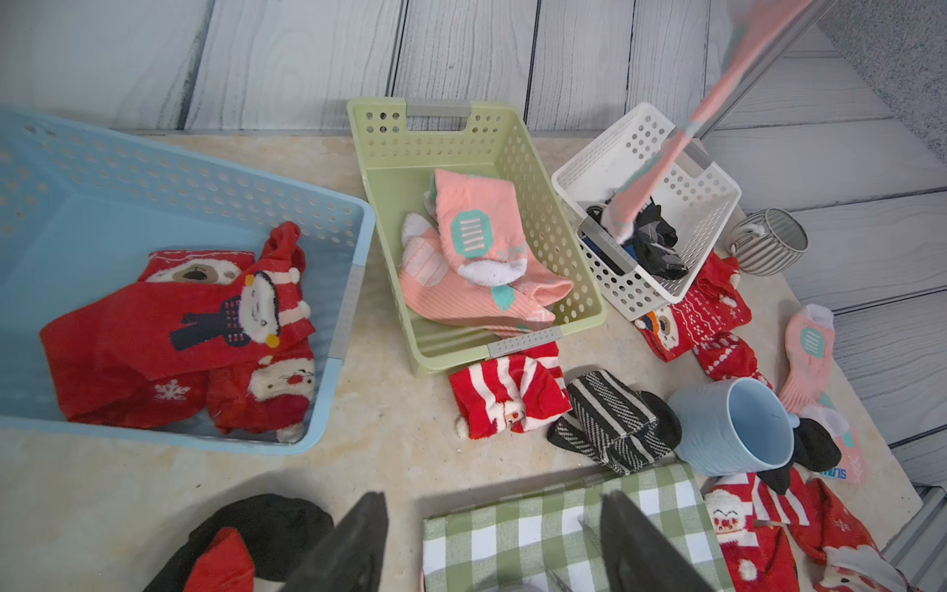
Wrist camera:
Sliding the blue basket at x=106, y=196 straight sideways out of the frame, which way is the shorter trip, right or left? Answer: left
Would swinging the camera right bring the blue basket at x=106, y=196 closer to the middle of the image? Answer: no
